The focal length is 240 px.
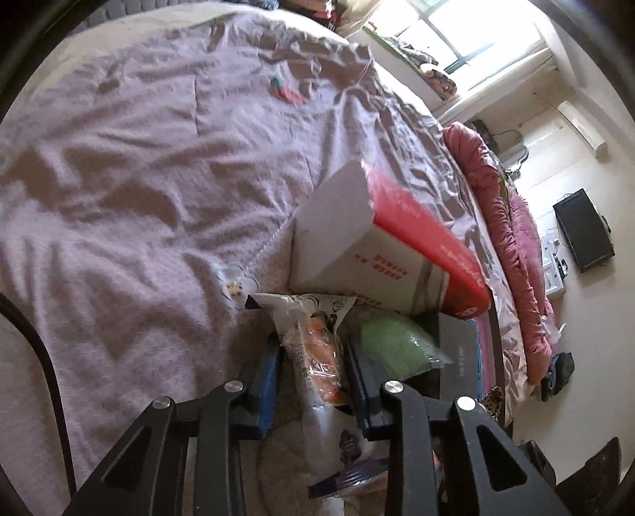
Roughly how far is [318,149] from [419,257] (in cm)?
19.6

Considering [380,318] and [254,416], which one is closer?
[254,416]

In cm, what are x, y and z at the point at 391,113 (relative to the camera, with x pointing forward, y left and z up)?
(43.3, -16.9, 36.3)

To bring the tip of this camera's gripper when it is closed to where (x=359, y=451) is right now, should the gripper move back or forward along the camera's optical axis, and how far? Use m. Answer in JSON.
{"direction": "back", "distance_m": 0.056}

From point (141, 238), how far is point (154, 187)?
3.7 centimetres

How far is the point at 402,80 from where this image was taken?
6.498ft

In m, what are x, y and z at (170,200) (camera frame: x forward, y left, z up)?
(0.130, 0.093, 0.049)

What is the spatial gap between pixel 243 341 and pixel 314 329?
43 mm

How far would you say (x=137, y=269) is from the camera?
0.337 feet

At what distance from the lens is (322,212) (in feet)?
0.523

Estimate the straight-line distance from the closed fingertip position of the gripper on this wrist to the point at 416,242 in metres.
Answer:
0.081

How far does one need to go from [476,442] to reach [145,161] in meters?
0.217

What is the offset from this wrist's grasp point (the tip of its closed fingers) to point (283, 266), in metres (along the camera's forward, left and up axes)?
(0.033, 0.021, 0.042)

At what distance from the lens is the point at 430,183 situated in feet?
1.476

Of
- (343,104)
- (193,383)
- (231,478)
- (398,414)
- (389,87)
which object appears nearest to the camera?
(231,478)

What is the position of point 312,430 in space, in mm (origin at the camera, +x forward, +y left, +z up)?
(79, 1, -58)

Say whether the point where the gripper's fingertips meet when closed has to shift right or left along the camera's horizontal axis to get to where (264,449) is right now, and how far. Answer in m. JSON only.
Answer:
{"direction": "left", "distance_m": 0.028}

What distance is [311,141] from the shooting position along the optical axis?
0.257 meters

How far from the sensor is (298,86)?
0.981 feet

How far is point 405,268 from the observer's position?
13.7 cm

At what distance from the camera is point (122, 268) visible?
96mm

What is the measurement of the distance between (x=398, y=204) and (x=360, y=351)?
0.091m

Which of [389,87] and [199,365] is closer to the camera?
[199,365]

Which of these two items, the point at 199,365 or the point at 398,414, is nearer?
the point at 398,414

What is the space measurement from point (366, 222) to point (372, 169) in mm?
48

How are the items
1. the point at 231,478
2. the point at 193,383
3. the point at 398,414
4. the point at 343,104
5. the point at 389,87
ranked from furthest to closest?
1. the point at 389,87
2. the point at 343,104
3. the point at 193,383
4. the point at 398,414
5. the point at 231,478

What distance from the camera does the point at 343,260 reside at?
132 mm
